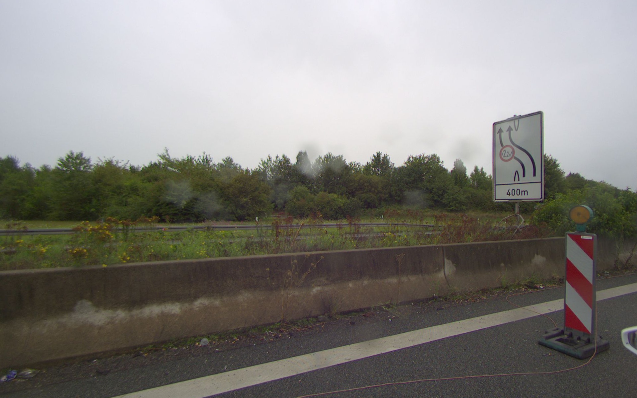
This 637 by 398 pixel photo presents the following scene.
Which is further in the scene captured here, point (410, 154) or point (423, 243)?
point (410, 154)

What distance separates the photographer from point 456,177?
64.6 m

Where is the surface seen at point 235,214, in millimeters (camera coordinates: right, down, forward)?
(-9562, 1403, 36349)

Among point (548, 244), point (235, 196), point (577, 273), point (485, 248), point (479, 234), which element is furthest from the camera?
point (235, 196)

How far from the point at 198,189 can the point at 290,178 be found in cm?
3369

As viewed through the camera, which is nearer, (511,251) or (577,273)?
(511,251)

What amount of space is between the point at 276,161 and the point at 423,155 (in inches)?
1176

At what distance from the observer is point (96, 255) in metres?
4.31

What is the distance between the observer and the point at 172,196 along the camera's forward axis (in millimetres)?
30786

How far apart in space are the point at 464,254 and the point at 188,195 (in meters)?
30.8

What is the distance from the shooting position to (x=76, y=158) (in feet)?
119

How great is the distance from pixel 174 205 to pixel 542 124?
30.7m

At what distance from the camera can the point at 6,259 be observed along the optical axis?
139 inches

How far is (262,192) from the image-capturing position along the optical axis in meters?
41.6

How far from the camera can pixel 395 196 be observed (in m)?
63.3

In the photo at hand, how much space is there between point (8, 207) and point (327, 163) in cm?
4501

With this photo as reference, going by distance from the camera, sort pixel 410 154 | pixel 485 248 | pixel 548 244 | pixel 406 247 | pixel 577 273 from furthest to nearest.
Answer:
pixel 410 154 > pixel 577 273 > pixel 485 248 > pixel 406 247 > pixel 548 244

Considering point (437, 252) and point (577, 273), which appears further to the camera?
point (577, 273)

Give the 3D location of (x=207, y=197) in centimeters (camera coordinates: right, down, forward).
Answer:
(-1155, -40, 3319)

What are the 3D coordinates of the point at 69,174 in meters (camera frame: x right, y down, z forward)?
(-26.25, -2.67, 34.05)

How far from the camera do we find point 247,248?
5.25 m

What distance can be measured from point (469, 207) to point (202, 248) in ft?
206

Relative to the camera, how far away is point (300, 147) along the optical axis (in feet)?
223
